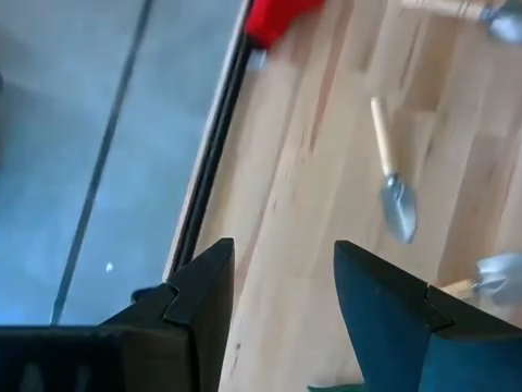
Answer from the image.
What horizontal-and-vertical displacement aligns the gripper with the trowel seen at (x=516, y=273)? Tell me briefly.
Just 255 mm to the right and 135 mm down.
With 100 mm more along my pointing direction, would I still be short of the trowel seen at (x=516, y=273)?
Yes.
